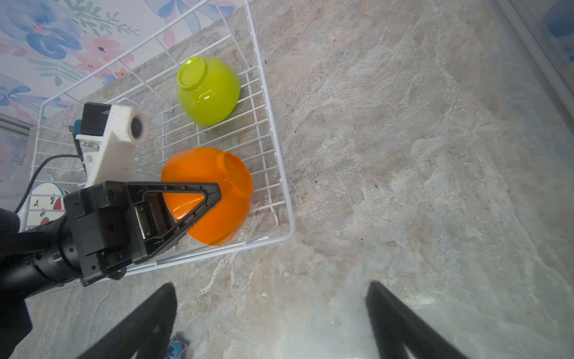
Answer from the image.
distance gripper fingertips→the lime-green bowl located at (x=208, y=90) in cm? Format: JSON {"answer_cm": 29.7}
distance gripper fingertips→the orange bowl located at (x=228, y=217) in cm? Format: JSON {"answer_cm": 12.9}
